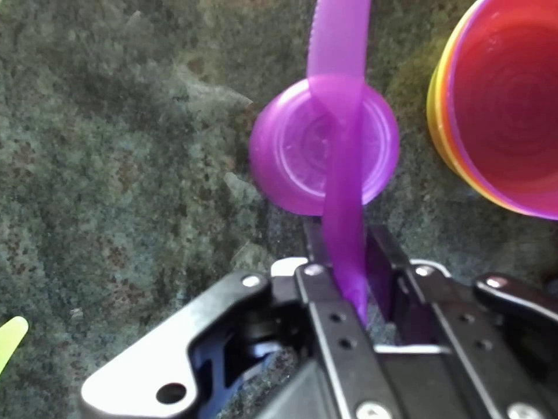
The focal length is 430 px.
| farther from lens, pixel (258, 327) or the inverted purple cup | the inverted purple cup |
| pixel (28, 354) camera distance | 265 millimeters |
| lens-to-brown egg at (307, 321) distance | not in this picture |
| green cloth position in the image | not found |
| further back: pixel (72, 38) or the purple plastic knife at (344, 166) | pixel (72, 38) |
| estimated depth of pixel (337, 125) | 164 millimeters |
